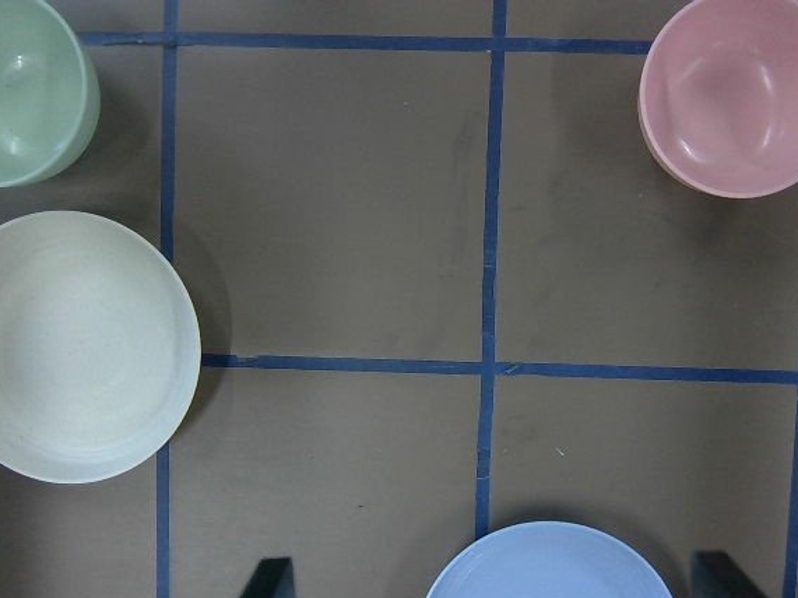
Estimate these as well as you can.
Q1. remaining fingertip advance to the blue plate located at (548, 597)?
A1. 32.3cm

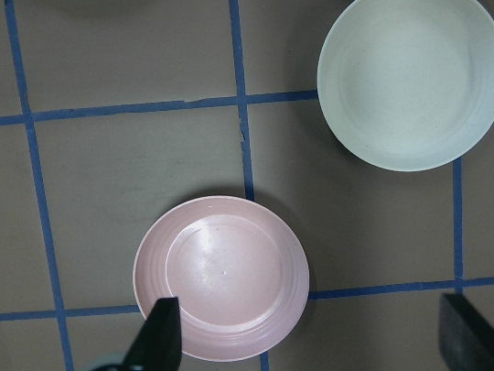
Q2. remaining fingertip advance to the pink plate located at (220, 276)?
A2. 33.9cm

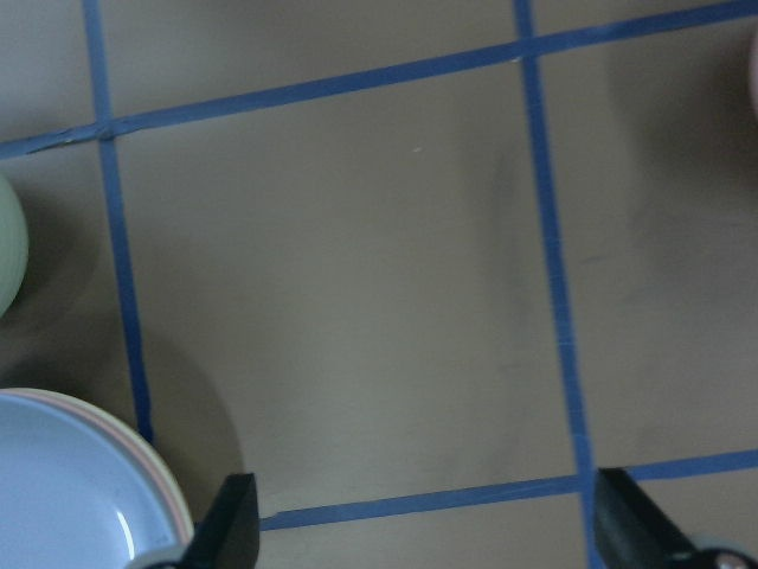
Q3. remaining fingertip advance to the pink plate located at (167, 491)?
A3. 12.7cm

